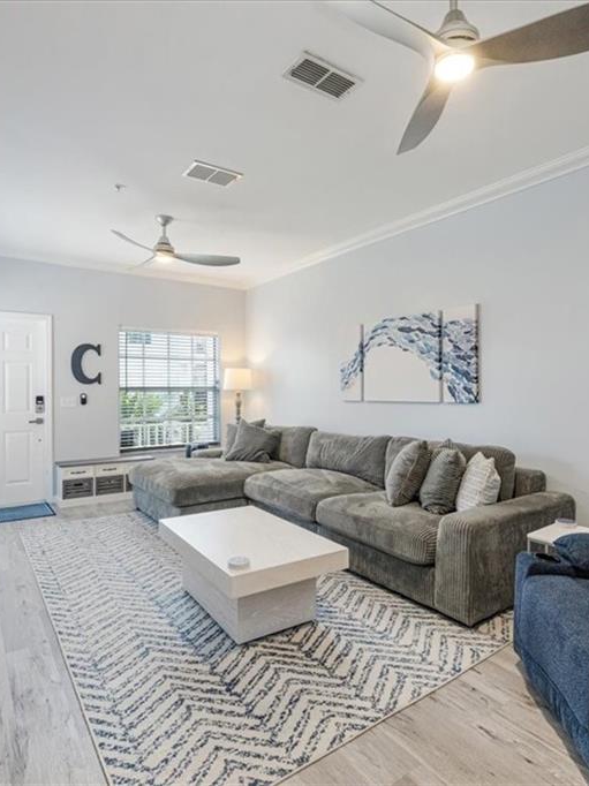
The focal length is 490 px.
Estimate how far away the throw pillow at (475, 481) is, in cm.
306.4
